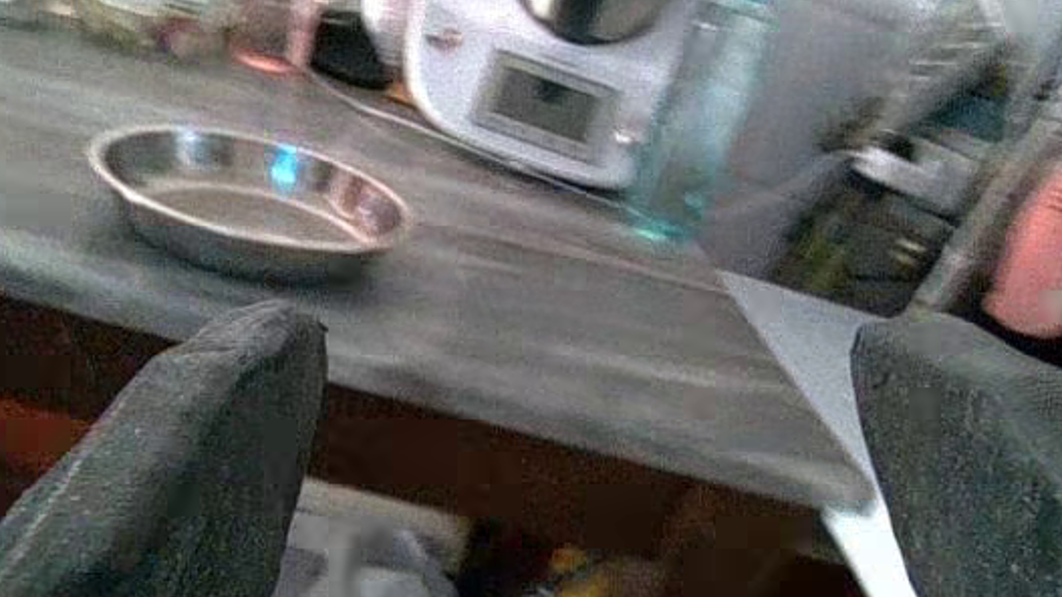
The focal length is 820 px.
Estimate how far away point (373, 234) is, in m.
0.448
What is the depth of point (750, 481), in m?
0.396
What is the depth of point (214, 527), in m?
0.069
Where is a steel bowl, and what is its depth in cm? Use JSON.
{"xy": [236, 202], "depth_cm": 44.6}
